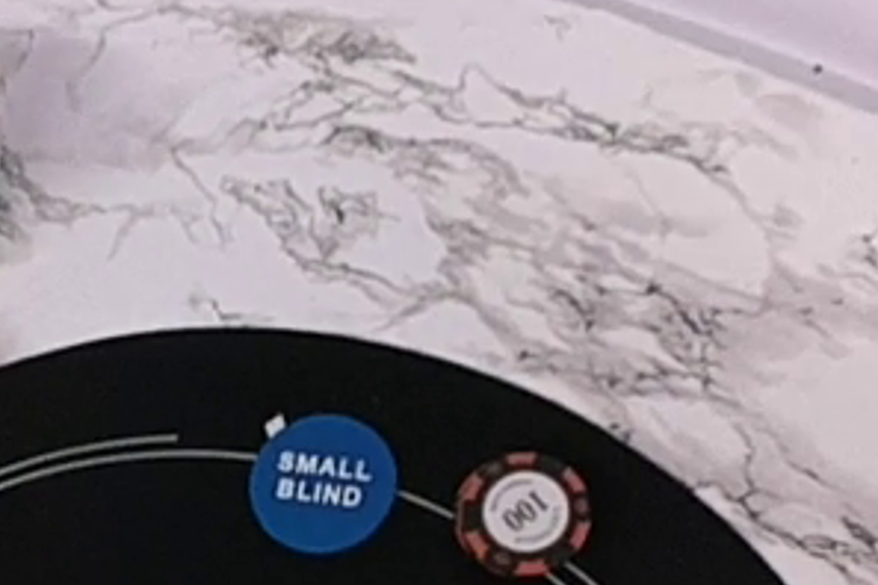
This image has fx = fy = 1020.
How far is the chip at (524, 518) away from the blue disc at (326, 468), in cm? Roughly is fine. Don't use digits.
seven centimetres
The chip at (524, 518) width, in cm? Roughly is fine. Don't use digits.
four centimetres
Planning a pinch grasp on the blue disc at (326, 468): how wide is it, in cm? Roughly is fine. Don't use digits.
five centimetres
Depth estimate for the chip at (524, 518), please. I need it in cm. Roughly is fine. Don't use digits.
thirty-one centimetres
